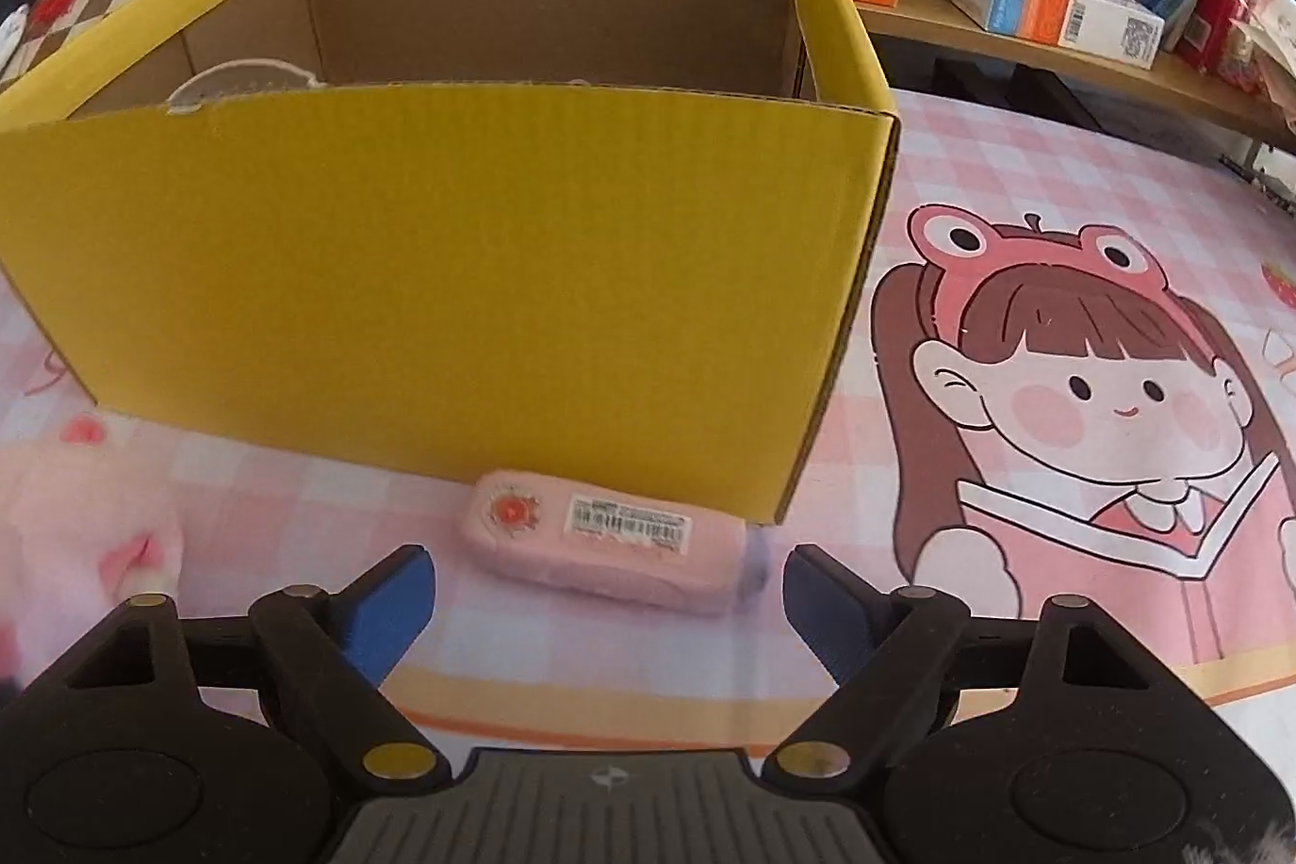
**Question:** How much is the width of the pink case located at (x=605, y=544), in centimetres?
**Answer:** around 2.5cm

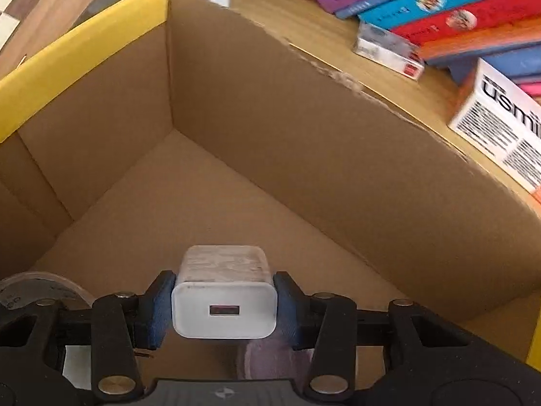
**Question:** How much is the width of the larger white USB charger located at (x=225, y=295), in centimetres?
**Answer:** around 3.6cm

